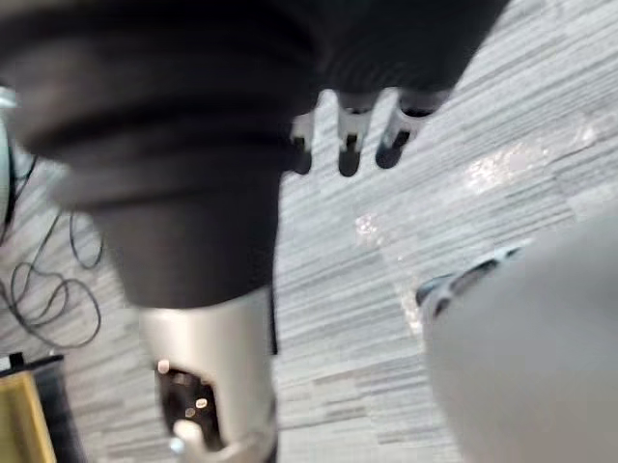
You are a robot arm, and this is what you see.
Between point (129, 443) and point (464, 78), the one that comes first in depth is point (464, 78).
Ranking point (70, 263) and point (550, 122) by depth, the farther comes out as point (70, 263).
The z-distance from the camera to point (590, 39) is 46.0 cm.
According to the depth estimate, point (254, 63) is 4.7 cm from the camera.
